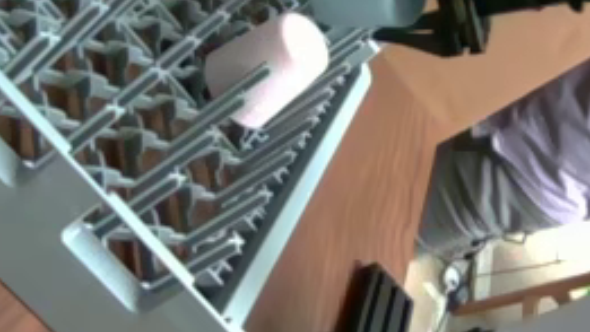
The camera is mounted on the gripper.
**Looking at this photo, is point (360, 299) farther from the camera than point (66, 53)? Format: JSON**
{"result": true}

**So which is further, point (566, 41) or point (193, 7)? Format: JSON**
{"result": "point (566, 41)"}

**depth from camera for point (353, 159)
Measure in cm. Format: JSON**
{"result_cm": 79.0}

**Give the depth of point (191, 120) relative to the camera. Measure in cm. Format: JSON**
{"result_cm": 58.7}

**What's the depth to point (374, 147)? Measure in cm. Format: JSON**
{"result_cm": 83.9}

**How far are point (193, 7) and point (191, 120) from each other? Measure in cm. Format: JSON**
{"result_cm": 11.7}

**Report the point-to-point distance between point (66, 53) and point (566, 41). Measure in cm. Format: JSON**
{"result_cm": 62.7}

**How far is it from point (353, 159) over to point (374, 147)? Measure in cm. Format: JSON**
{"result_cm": 5.7}

